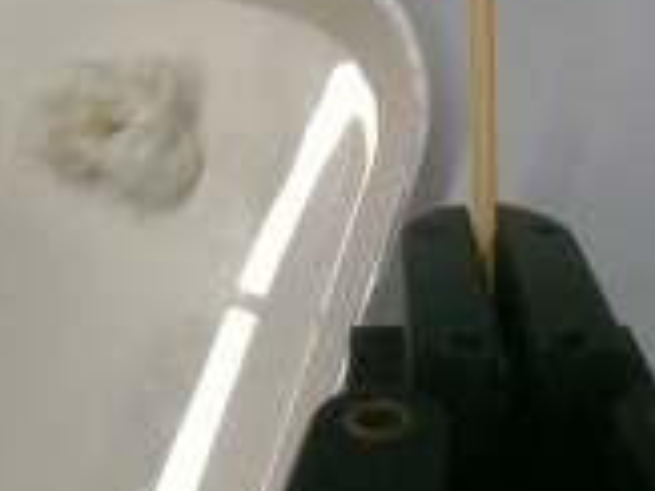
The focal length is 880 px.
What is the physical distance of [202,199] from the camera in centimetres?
15.0

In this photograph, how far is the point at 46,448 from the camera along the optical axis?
14.8 centimetres

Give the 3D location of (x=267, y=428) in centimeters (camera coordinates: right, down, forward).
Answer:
(-1.0, 3.0, 14.4)

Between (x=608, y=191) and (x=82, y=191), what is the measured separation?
8.9 centimetres

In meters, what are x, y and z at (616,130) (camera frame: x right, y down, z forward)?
(0.049, -0.019, 0.143)

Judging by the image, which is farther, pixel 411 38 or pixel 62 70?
pixel 62 70

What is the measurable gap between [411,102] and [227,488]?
69mm

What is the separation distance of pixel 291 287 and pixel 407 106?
0.117 ft

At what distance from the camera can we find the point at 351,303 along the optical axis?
0.14 m

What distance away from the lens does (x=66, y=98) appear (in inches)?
5.69

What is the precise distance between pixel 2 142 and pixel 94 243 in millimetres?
25

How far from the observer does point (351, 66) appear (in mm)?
148

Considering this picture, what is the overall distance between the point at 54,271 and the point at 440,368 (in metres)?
0.10

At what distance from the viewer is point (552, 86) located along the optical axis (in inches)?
5.75

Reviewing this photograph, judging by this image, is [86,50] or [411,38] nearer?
[411,38]

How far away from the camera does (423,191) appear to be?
0.15 meters

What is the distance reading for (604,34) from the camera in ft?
0.48

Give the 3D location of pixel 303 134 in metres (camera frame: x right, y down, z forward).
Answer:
(-0.004, -0.019, 0.149)

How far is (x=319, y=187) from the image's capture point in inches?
5.79

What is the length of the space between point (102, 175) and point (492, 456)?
0.10 metres
